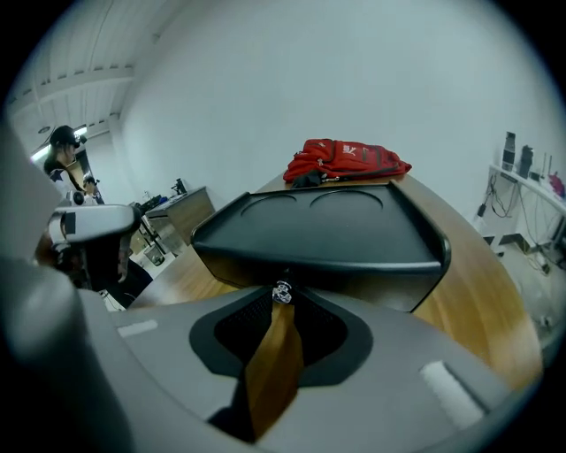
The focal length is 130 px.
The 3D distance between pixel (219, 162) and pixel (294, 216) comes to 115.1cm.
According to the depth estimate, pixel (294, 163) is 51.8cm from the camera.
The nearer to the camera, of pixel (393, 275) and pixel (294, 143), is pixel (393, 275).
